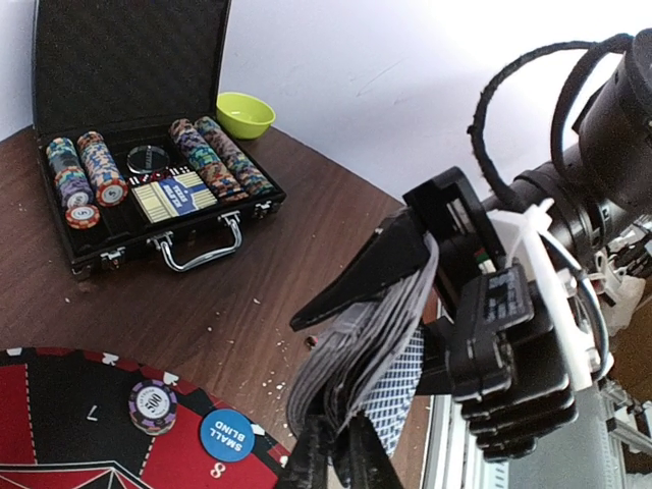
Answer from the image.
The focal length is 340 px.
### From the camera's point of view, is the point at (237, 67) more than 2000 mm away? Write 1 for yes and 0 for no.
0

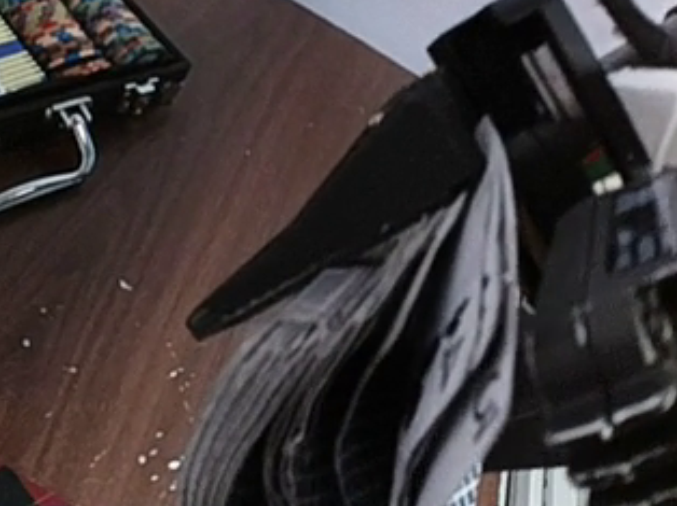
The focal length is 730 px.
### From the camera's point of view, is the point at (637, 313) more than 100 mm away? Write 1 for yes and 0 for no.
0

